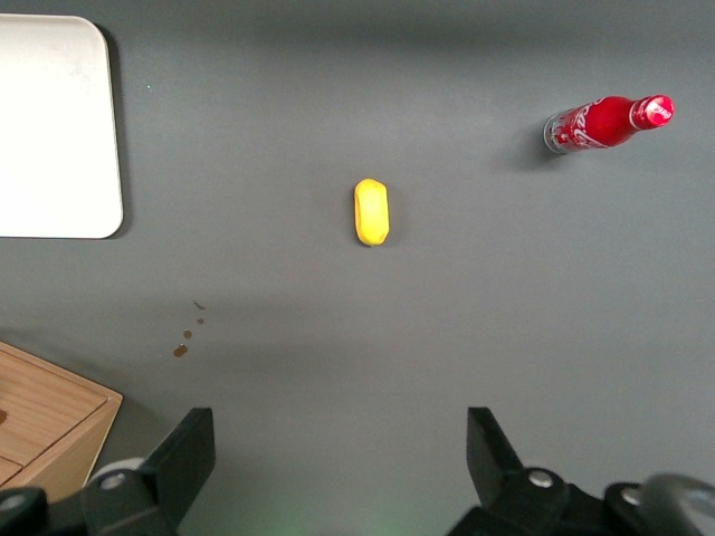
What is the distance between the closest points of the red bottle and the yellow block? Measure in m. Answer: 0.21
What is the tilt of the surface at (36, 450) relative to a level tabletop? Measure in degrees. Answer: 88
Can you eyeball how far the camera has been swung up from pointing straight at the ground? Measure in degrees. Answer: 12
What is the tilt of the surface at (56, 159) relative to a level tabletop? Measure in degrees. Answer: 0
